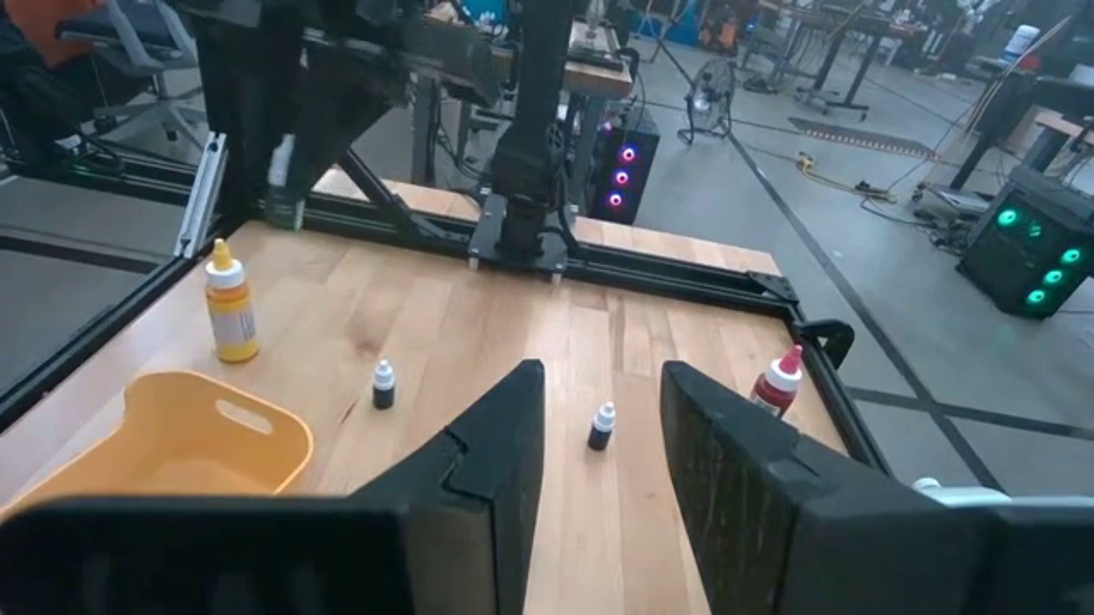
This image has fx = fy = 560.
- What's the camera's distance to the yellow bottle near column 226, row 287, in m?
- approximately 0.462 m
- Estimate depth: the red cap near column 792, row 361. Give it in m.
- approximately 0.488 m
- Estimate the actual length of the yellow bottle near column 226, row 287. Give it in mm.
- approximately 112 mm
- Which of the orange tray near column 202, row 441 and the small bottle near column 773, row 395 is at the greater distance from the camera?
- the small bottle
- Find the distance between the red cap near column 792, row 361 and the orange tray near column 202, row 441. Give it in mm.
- approximately 479 mm
